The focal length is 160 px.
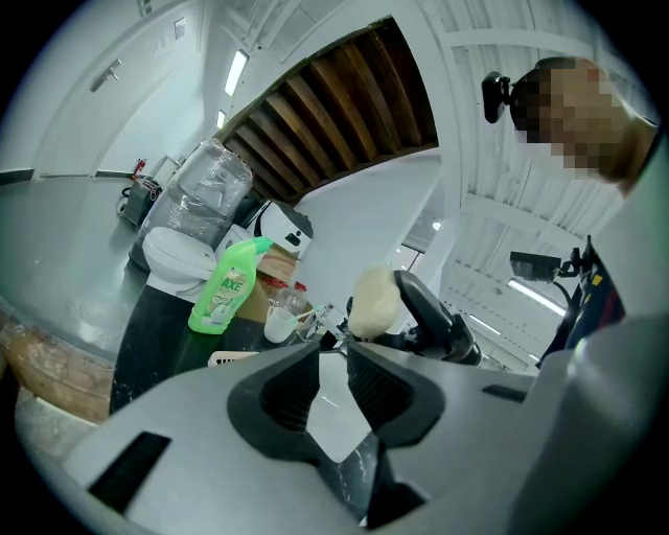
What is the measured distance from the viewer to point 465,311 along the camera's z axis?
4.298m

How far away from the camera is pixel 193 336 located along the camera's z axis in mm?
229

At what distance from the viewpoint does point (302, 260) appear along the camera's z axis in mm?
1707

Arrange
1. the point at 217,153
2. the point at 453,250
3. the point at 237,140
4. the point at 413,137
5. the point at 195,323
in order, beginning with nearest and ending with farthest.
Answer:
the point at 195,323 < the point at 217,153 < the point at 413,137 < the point at 237,140 < the point at 453,250

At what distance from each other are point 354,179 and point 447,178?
3.669ft

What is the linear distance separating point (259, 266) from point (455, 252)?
3.448 metres

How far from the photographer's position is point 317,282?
4.800 ft

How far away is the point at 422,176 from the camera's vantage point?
134.6 centimetres

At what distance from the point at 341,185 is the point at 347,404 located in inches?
87.21

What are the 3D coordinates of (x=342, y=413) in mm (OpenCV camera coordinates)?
(21, 353, 297)

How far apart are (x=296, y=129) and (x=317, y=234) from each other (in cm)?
119.6

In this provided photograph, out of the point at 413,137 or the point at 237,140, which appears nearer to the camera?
the point at 413,137

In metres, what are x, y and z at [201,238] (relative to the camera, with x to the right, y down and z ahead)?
(-0.983, -0.208, 0.959)

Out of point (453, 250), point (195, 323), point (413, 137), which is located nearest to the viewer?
point (195, 323)

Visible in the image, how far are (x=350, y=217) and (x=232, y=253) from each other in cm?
149.7

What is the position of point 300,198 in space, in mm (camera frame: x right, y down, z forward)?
(-536, -1112, 2394)

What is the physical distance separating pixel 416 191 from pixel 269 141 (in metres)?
1.773

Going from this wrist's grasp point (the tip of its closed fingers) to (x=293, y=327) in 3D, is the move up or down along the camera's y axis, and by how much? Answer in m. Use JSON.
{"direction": "down", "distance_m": 0.124}

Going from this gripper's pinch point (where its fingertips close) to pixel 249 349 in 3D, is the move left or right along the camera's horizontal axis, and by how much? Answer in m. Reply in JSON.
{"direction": "left", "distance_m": 0.203}

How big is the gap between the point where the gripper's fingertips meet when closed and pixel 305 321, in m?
0.502

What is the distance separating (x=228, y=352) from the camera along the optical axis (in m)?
0.244

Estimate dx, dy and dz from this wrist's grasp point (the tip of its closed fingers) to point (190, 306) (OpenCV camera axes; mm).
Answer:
(-339, 39, 175)

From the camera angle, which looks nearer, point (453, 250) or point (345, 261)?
point (345, 261)

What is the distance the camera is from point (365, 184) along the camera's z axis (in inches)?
68.60

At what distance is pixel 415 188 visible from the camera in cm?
133.2

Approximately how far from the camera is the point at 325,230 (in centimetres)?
173.4

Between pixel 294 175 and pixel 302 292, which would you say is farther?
pixel 294 175
